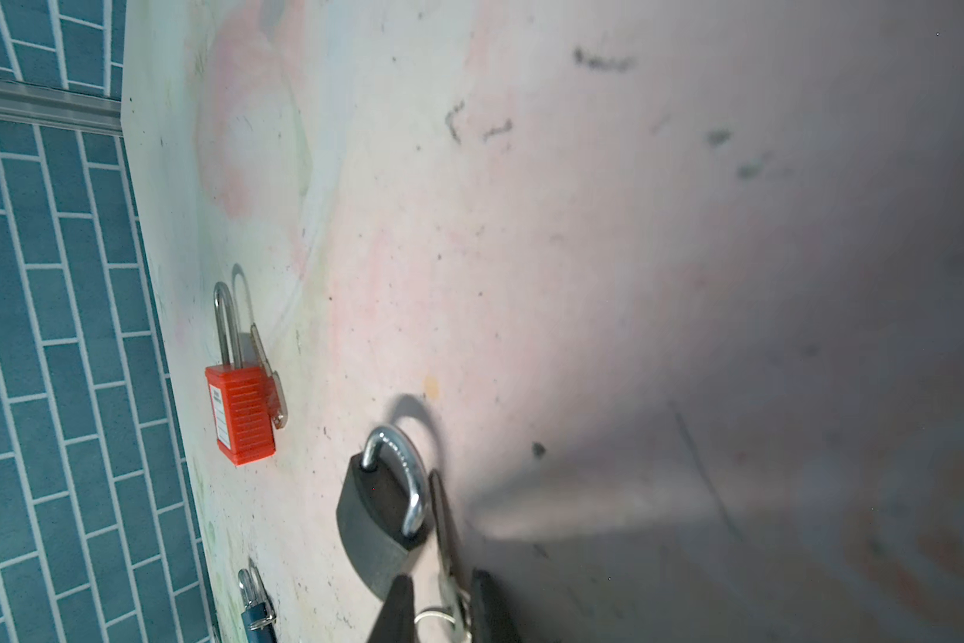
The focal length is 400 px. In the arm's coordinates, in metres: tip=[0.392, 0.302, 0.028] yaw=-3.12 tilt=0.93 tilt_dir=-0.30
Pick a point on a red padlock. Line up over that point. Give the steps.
Red padlock: pixel (246, 391)
Spot straight below the gripper: (465, 574)
Error right in the image ≈ -0.147 m
Error up in the image ≈ 0.016 m
Image right, in the arm's axes = (cos(yaw), sin(yaw)) = (cos(-3.12), sin(-3.12)) = (-1.000, -0.022)
Image up, in the arm's axes = (-sin(yaw), cos(yaw)) = (0.022, -1.000)
Move = error right × image right + error up × image up = -0.147 × (-1.000, -0.022) + 0.016 × (0.022, -1.000) = (0.147, -0.013) m
New position = tip + move = (0.392, 0.302) + (0.147, -0.013) = (0.539, 0.289) m
Distance to move = √(0.147² + (-0.013)²) = 0.148 m
Lined up already (within 0.02 m)? 0.148 ≥ 0.02, so no
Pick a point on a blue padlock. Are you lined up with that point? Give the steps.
Blue padlock: pixel (258, 616)
Spot straight below the gripper: (465, 574)
Error right in the image ≈ -0.211 m
Error up in the image ≈ -0.157 m
Image right, in the arm's axes = (cos(yaw), sin(yaw)) = (cos(-3.12), sin(-3.12)) = (-1.000, -0.022)
Image up, in the arm's axes = (-sin(yaw), cos(yaw)) = (0.022, -1.000)
Move = error right × image right + error up × image up = -0.211 × (-1.000, -0.022) + (-0.157) × (0.022, -1.000) = (0.208, 0.162) m
New position = tip + move = (0.392, 0.302) + (0.208, 0.162) = (0.600, 0.464) m
Distance to move = √(0.208² + 0.162²) = 0.264 m
Lined up (within 0.02 m)? 0.264 ≥ 0.02, so no
